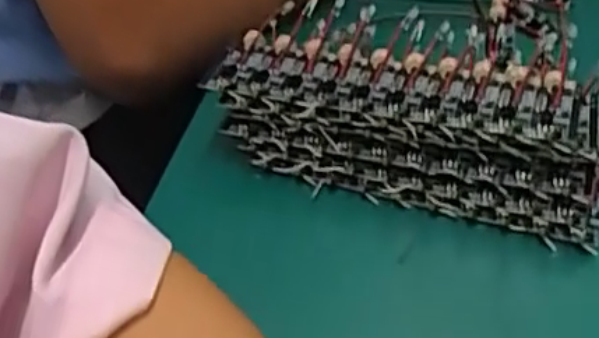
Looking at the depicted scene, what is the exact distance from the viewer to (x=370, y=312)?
1.224 feet

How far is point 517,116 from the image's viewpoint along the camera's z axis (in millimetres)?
355

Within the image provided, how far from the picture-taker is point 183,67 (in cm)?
46.5

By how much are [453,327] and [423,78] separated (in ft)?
0.36

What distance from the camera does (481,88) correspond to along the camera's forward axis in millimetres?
370

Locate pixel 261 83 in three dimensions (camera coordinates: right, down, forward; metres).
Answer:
(-0.017, -0.038, 0.381)

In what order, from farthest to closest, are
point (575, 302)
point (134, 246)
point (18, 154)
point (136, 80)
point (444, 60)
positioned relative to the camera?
1. point (136, 80)
2. point (444, 60)
3. point (575, 302)
4. point (134, 246)
5. point (18, 154)

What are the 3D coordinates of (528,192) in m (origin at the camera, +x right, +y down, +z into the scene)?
(0.095, 0.010, 0.351)

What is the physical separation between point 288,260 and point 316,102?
0.231 feet

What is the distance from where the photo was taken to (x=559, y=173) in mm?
355

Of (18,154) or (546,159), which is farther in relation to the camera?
(546,159)

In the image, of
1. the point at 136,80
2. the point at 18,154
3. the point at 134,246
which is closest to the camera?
the point at 18,154

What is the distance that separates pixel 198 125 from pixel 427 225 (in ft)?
0.38

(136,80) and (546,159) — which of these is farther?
(136,80)

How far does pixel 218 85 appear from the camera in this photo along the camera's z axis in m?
0.38

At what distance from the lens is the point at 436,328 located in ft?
1.21

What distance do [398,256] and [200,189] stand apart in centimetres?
9.7

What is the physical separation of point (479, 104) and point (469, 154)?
0.071ft

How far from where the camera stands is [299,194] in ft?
1.26

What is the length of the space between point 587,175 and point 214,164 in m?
0.17

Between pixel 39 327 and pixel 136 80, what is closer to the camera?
pixel 39 327

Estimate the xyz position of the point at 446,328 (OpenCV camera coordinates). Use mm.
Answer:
(63, 69, 366)

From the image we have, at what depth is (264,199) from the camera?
38.7 cm
